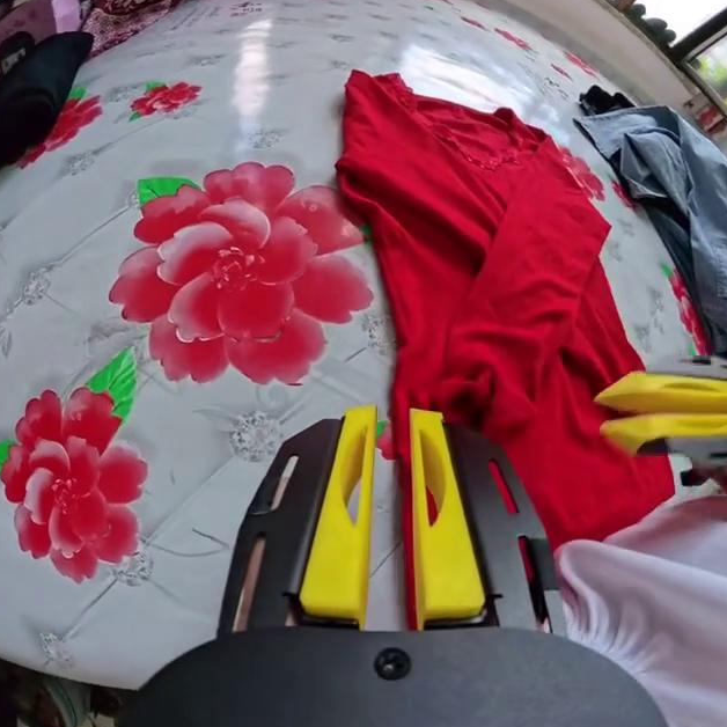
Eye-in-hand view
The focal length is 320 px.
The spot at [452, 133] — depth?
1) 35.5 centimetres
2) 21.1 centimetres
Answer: 1
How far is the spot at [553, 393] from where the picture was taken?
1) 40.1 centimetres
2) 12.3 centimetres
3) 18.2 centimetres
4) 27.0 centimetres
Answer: 4
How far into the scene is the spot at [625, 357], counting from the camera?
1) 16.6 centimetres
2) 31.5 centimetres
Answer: 2
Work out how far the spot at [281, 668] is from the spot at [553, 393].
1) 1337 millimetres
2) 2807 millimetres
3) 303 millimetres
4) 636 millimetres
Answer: 3
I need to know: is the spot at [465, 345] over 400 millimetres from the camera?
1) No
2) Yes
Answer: 1
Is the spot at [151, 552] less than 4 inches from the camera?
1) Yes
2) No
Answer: 2
